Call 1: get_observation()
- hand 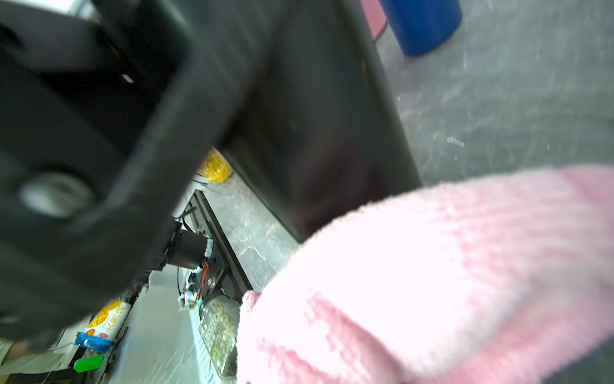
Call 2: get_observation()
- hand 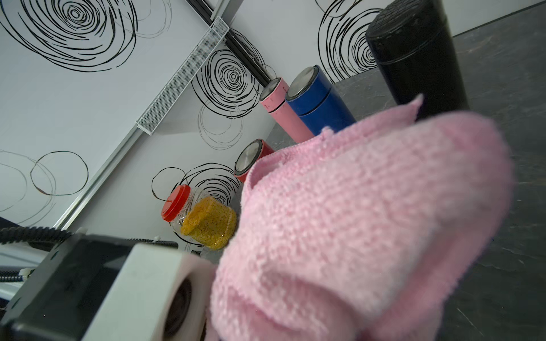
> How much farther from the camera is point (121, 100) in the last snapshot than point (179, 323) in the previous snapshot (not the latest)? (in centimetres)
19.9 centimetres
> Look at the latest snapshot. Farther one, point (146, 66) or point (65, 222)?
point (146, 66)
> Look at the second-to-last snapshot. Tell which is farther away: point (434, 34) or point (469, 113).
point (434, 34)
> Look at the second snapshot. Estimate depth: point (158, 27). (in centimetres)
around 65.5 centimetres
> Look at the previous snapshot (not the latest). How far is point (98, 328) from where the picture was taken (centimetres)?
around 60.3 centimetres
